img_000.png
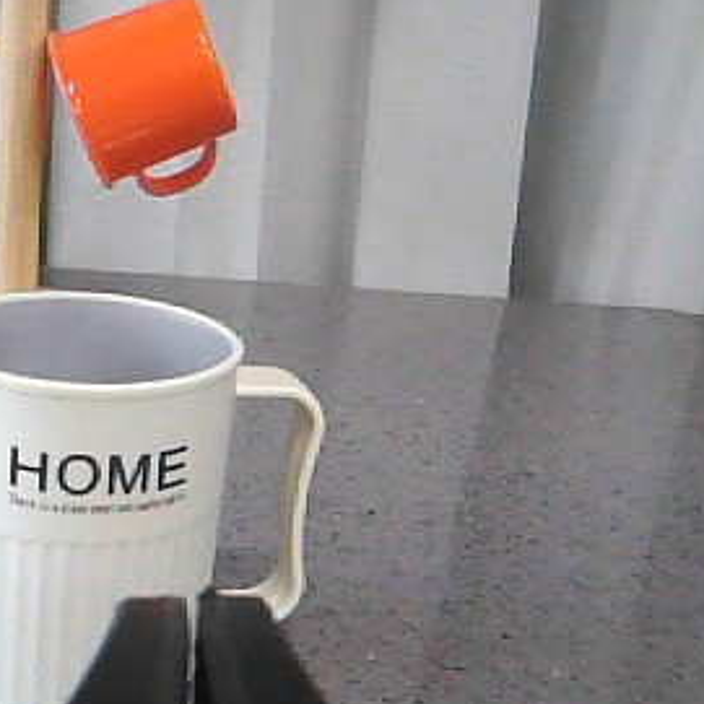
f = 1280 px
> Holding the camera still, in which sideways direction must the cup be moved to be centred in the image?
right
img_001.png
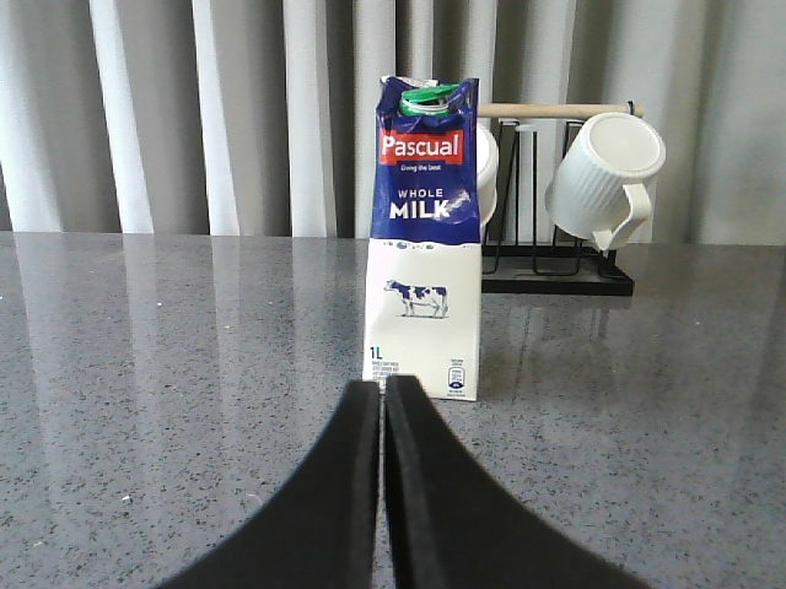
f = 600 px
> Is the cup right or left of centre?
right
